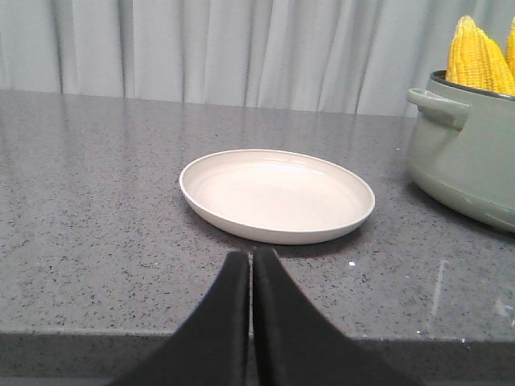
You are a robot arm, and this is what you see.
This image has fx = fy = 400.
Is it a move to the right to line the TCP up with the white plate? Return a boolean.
true
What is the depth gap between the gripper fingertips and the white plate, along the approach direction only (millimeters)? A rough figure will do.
287 mm
